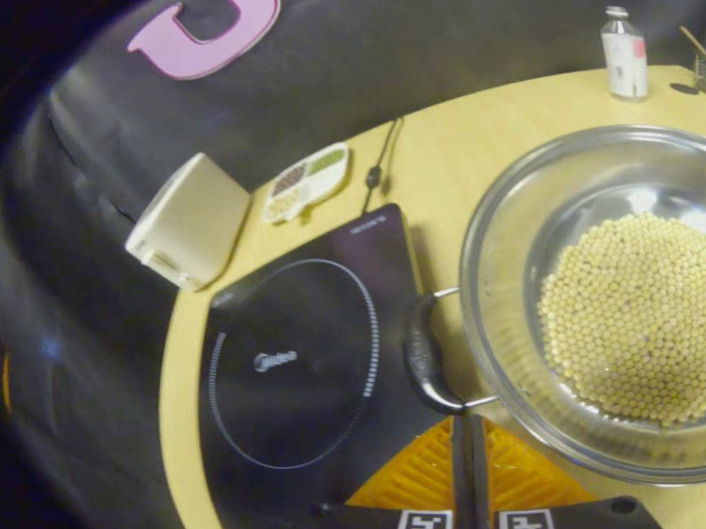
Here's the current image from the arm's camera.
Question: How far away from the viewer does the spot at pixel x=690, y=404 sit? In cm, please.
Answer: 9.1 cm

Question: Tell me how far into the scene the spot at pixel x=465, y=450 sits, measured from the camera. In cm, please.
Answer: 9.7 cm

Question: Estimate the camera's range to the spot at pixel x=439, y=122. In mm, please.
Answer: 442 mm

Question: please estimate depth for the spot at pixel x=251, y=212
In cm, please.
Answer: 55.8 cm

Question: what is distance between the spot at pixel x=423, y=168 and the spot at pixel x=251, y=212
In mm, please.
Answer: 326 mm

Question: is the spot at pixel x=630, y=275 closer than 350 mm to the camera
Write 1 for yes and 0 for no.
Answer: 1

